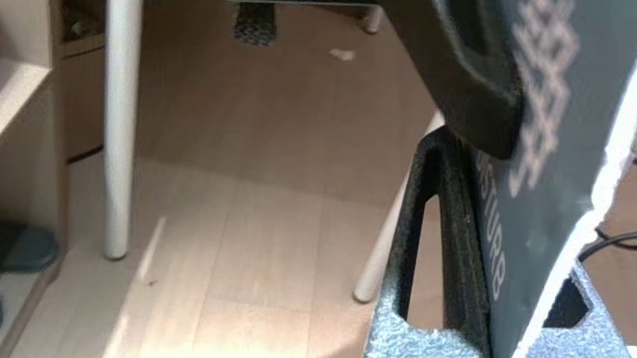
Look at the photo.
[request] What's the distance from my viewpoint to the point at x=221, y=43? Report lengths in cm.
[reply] 172
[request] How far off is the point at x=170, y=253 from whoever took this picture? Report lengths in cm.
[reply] 121
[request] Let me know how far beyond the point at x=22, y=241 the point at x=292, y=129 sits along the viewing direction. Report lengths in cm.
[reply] 51
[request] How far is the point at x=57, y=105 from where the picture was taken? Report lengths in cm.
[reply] 90
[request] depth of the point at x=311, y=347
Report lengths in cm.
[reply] 114
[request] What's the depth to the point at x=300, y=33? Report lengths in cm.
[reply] 188
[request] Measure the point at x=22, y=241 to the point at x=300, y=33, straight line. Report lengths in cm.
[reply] 108
